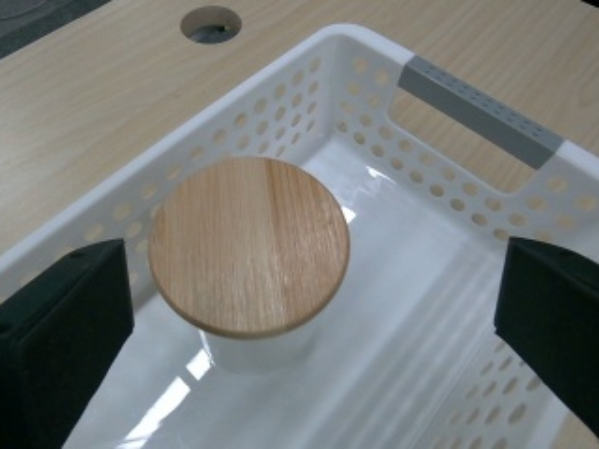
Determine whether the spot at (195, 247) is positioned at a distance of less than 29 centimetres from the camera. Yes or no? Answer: Yes
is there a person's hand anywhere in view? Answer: No, there's no hand in view.
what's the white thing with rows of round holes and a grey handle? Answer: a plastic basket
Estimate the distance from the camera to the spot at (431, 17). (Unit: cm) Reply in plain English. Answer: From the viewpoint of this photo, the spot at (431, 17) is 34.2 centimetres away.
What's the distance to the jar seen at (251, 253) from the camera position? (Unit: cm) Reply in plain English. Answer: The camera's distance to the jar seen at (251, 253) comes out to 13.2 centimetres.
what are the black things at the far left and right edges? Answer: gripper fingers
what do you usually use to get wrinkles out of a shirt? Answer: a clothes iron
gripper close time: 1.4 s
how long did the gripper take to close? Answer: The gripper took 1.4 s to close.
